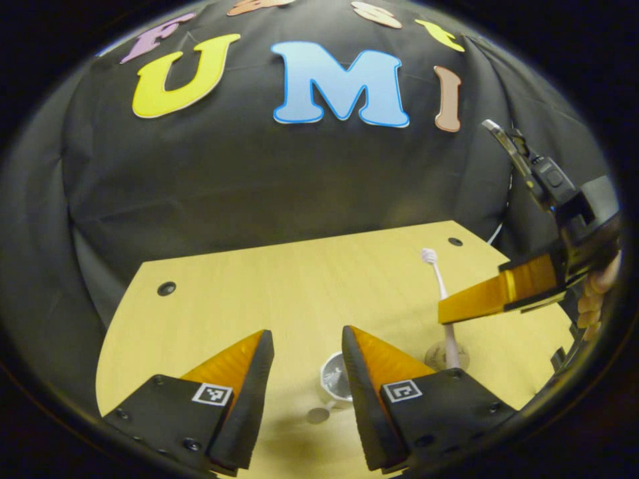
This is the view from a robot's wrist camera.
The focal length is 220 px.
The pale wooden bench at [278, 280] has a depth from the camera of 0.454 metres.
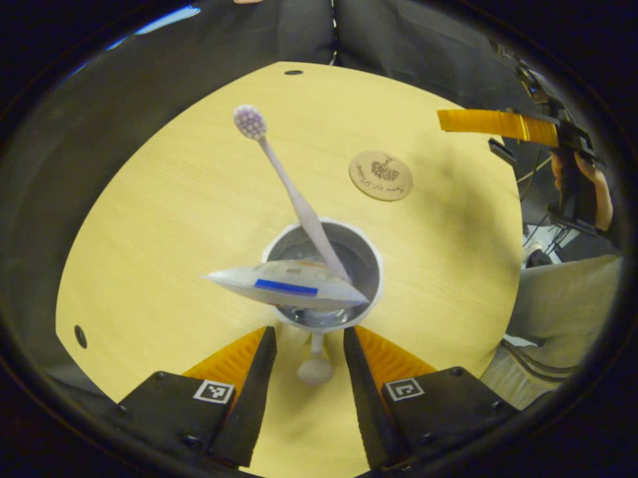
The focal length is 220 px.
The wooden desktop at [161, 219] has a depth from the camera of 0.204 metres.
